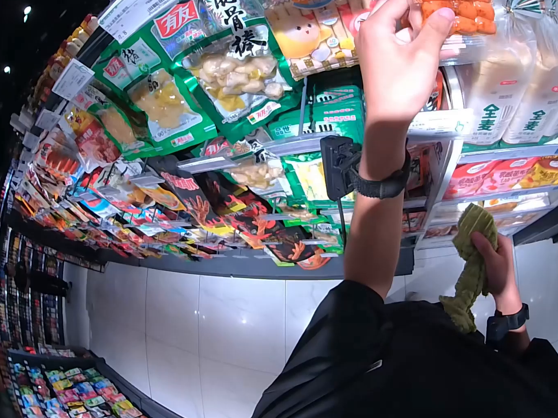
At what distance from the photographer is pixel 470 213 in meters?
0.314

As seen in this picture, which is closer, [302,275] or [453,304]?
[453,304]

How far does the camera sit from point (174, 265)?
2016mm

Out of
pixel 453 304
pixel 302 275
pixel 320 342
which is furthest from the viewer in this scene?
pixel 302 275

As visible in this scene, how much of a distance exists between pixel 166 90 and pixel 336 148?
0.958 ft

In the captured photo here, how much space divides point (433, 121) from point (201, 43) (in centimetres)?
31.7

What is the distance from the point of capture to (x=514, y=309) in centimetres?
25.0

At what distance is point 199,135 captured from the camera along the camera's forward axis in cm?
40.8

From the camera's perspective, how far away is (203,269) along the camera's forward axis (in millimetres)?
1940

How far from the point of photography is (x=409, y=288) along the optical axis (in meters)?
1.428

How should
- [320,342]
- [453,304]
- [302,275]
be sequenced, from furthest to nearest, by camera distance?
[302,275] > [453,304] > [320,342]

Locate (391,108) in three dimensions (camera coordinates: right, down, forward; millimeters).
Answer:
(85, -77, 168)

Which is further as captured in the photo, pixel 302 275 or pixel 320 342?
pixel 302 275

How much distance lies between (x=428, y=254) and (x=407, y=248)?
0.338 metres

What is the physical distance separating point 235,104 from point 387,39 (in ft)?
0.876

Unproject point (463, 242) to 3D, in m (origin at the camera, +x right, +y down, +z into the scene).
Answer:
(0.291, 0.059, 0.320)

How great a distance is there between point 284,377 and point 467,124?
0.382 m

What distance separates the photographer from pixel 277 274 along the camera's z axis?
163.7 cm

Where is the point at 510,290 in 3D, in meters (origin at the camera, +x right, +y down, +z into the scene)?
(0.359, 0.144, 0.255)

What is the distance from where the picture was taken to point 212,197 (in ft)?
2.114

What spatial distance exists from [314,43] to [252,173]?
0.352 metres

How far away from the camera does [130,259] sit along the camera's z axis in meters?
2.232
